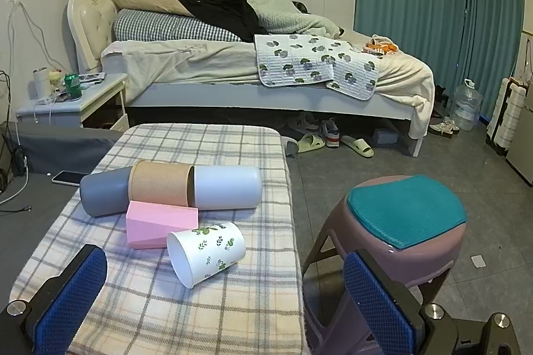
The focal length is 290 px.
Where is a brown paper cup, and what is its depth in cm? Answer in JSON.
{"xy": [153, 181], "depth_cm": 40.2}
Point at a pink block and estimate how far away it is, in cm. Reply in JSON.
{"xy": [150, 223], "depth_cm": 35.5}
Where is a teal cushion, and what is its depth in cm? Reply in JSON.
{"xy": [405, 213], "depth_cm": 49.6}
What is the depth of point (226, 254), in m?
0.327
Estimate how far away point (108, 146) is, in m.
0.831
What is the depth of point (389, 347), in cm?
6.5
